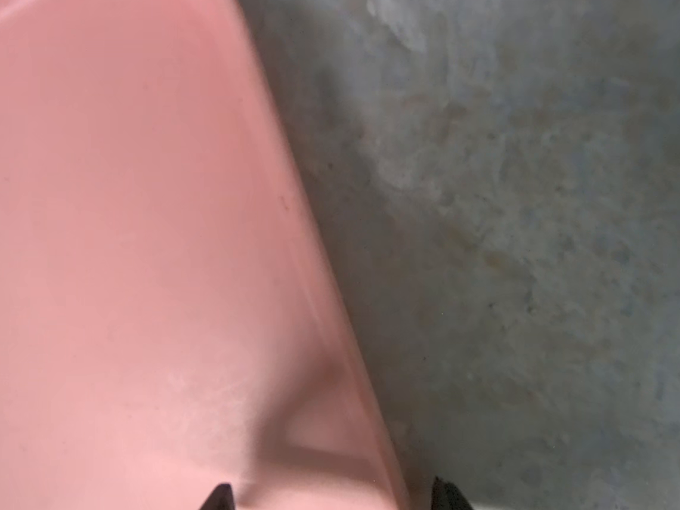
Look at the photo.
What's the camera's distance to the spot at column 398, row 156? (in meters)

Depth: 0.085 meters.

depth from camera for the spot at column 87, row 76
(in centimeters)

I'd say 8.0 centimeters.

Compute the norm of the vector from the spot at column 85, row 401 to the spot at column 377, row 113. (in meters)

That's roughly 0.094 meters.

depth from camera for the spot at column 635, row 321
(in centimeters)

Roughly 8.6 centimeters.

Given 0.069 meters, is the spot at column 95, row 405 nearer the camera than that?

Nope.

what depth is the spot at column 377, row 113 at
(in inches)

I'd estimate 3.3 inches.

